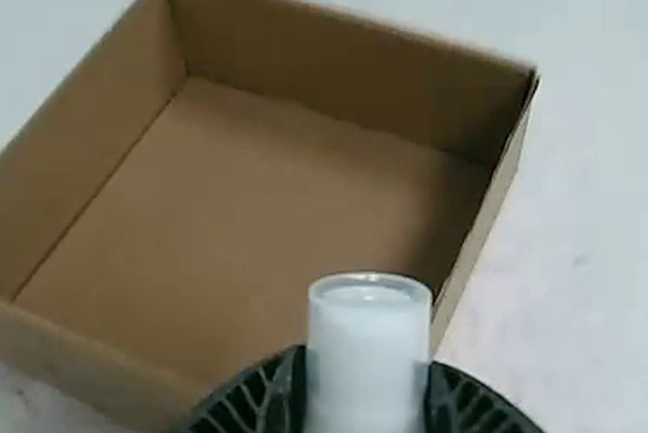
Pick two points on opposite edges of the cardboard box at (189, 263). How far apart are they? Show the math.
True size ~ 17.7 cm
Opposite edges: (120, 420), (305, 3)
Apparent size = sqrt((305 - 120)**2 + (420 - 3)**2) = 456 px
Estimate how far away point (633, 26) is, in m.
0.411
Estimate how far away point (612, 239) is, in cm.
32.8
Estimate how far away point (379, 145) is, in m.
0.356
